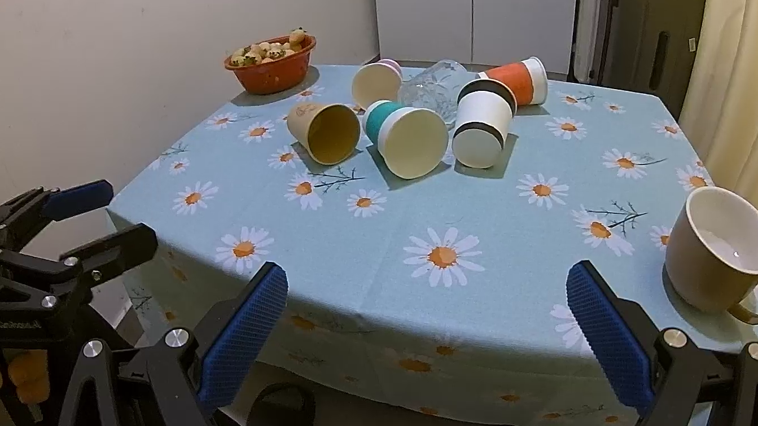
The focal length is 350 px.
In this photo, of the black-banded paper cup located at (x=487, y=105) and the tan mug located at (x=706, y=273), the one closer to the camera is the tan mug.
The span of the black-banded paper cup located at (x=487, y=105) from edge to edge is 5.8 centimetres.
